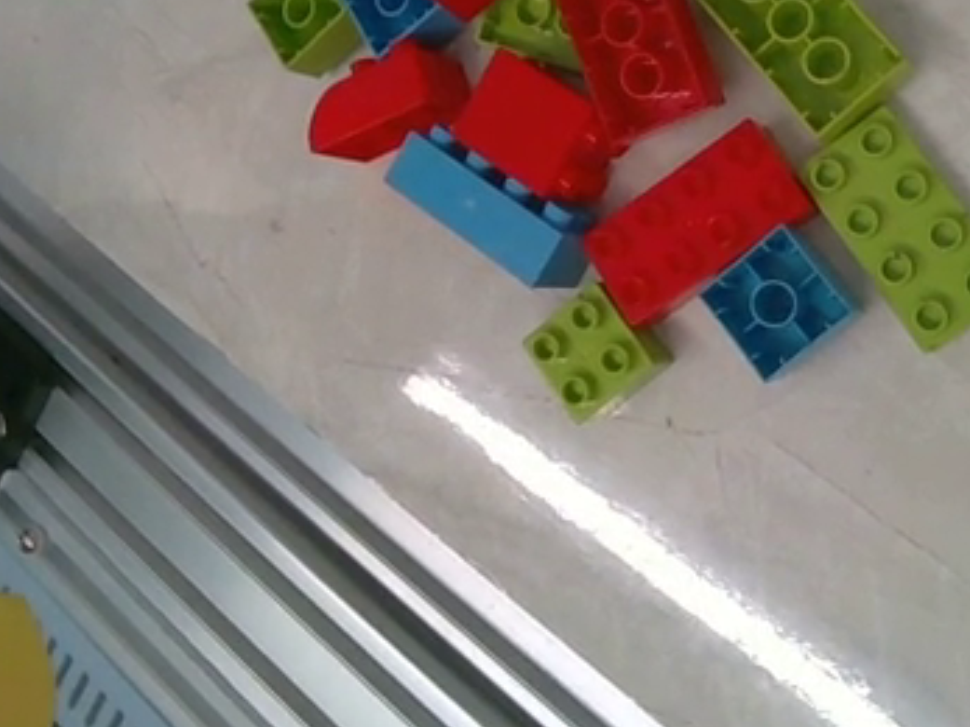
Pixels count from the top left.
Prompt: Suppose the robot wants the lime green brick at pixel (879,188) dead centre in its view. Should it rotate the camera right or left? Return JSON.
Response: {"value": "right"}

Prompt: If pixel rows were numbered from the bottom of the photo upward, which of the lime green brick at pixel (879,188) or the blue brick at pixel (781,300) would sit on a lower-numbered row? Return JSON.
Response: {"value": "the blue brick"}

